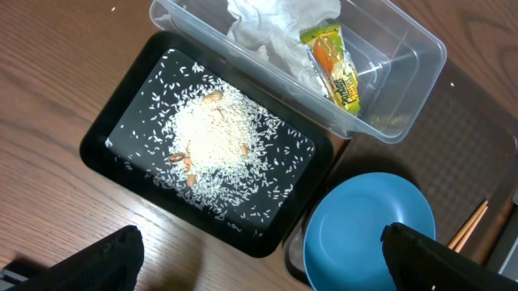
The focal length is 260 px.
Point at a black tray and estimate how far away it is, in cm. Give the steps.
Pixel: (256, 245)
Endpoints: (116, 89), (310, 198)
Apparent span = sqrt((310 - 116)**2 + (198 - 89)**2) = 223 px
Real span ~ 29.8 cm
Depth = focal length * real span / apparent span = 260 * 29.8 / 223 = 34.7 cm
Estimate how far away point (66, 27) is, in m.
0.320
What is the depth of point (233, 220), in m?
0.372
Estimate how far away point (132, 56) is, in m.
0.334
